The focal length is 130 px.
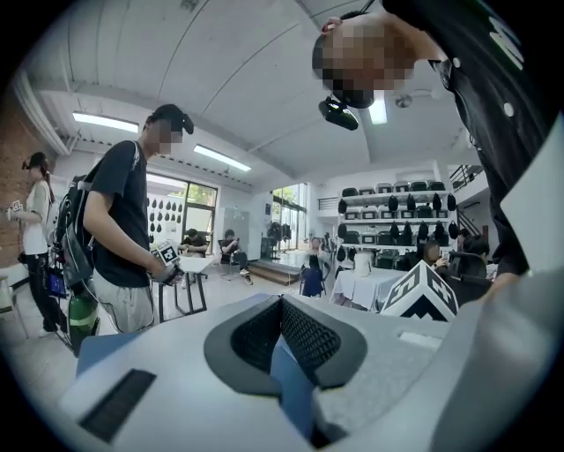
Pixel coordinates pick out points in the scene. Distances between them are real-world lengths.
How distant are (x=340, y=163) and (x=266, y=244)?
3901 mm

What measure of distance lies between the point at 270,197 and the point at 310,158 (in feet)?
10.269

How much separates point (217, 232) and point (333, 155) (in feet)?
12.318

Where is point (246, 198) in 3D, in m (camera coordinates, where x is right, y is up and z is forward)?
(-1.378, 1.068, 4.787)

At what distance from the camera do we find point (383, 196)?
1952 millimetres

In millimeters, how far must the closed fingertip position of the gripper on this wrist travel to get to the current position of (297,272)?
3507

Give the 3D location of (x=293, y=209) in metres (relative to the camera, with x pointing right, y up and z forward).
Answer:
(0.512, 0.834, 6.384)

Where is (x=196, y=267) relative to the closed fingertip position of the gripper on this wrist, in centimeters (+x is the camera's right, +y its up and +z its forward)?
(-95.2, -38.7, 116.3)

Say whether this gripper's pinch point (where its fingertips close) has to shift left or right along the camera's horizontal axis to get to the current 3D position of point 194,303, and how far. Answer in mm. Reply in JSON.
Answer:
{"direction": "left", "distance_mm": 1427}

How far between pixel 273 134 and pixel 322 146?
99.6 cm

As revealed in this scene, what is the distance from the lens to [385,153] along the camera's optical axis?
219.1 cm

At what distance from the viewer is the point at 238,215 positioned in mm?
3978

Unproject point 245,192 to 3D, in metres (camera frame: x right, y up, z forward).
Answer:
(-1.407, 1.294, 4.744)

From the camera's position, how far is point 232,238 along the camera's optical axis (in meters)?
3.267

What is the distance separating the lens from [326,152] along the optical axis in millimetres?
2549

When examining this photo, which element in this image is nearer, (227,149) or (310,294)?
(310,294)

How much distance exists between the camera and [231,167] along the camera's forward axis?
338.8cm

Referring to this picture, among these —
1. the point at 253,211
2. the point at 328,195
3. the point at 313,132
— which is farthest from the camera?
the point at 328,195

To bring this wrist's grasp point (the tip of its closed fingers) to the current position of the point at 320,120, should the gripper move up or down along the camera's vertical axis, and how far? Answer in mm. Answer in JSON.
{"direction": "up", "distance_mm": 1725}

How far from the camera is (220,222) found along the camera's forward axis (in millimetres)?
3684

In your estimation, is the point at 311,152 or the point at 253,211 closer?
the point at 311,152

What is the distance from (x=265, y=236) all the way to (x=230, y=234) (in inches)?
89.69

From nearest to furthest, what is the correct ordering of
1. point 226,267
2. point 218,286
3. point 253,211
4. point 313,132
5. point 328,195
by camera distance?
point 313,132, point 218,286, point 226,267, point 253,211, point 328,195

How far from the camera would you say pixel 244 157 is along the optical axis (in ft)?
9.541

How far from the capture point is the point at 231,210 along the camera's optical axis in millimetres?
3795

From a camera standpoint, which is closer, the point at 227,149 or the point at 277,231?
the point at 227,149

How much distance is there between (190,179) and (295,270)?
13.338 feet
